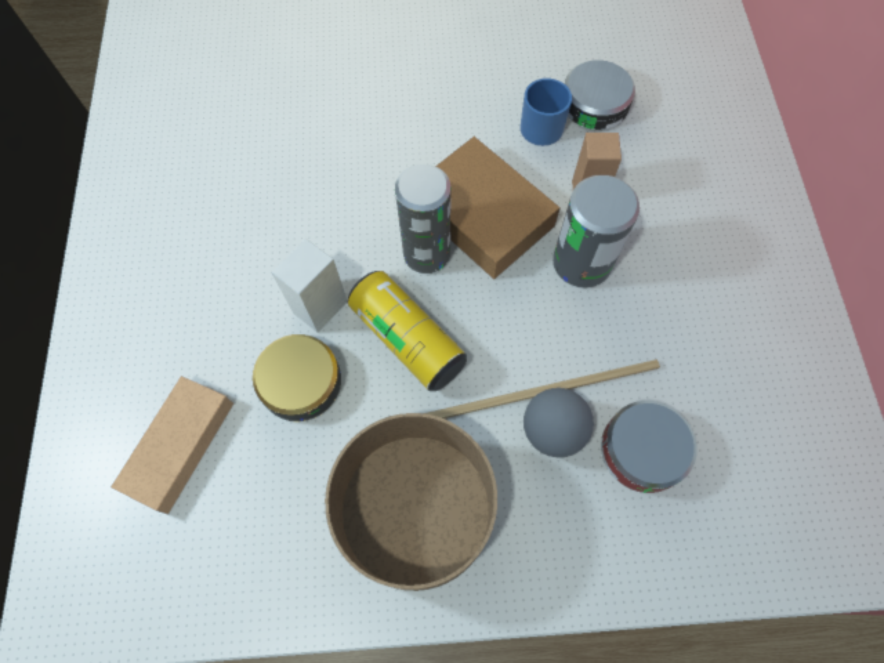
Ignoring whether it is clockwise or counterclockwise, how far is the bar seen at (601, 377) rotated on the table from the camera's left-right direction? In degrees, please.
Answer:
13 deg.
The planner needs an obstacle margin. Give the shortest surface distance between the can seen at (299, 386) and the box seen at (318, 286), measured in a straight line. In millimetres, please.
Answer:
15 millimeters.
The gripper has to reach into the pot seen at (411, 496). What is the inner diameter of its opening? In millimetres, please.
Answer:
140 millimeters.
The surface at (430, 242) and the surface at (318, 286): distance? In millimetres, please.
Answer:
121 millimeters.
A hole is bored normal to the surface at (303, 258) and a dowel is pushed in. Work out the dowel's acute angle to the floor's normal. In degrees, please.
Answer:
0 deg.
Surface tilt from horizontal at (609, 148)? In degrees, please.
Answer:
0 deg.
